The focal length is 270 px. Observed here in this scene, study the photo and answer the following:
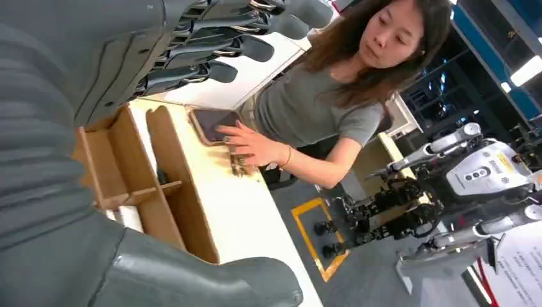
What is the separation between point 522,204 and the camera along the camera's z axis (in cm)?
153.3

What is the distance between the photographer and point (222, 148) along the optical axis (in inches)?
22.15

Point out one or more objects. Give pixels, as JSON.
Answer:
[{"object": "box", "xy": [153, 173]}]

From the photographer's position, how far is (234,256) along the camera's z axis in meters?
0.458

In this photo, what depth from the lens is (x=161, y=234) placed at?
0.267 meters
